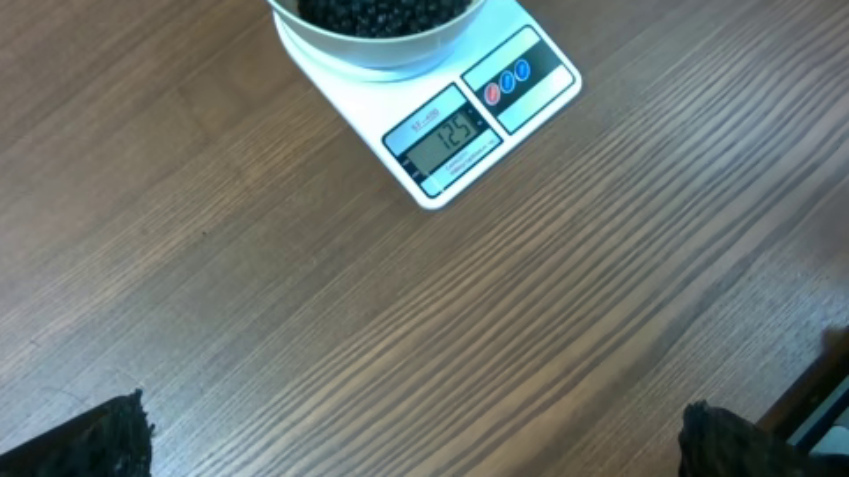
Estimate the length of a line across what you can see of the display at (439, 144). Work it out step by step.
Real size ≈ 5.1 cm
Edge pixels: (414, 166), (470, 119)
Size in pixels = sqrt((470 - 414)^2 + (166 - 119)^2) = 73 px
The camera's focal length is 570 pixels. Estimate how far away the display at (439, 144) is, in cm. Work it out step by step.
Depth = focal length * real size / size in pixels = 570 * 5.1 / 73 = 39.8 cm
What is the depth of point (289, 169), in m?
0.404
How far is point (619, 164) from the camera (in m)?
0.418
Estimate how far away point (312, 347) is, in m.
0.380
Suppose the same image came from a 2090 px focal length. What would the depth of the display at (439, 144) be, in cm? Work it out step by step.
Depth = focal length * real size / size in pixels = 2090 * 5.1 / 73 = 146.0 cm
